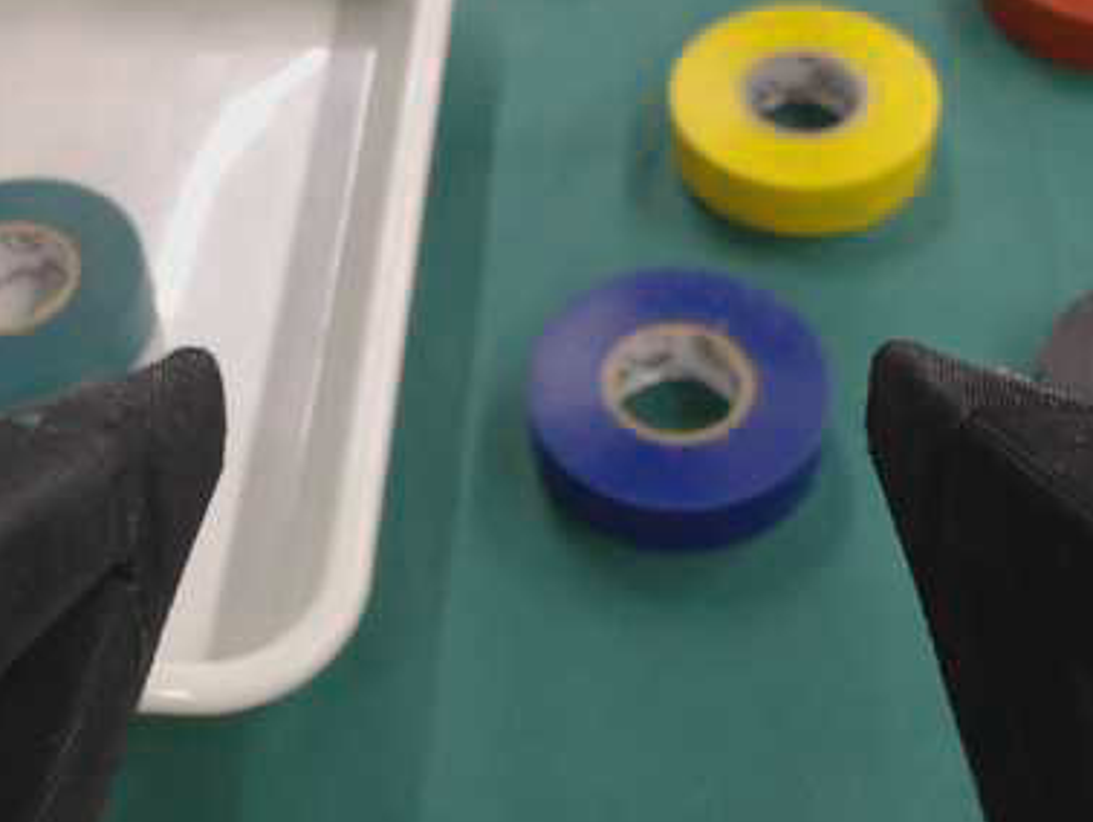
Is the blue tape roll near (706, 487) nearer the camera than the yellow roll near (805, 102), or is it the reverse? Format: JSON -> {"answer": "blue tape roll"}
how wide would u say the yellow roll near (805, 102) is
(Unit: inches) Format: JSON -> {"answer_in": 2.9}
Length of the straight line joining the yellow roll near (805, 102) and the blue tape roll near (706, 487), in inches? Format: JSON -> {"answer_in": 5.9}
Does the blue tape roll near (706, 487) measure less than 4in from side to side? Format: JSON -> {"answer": true}
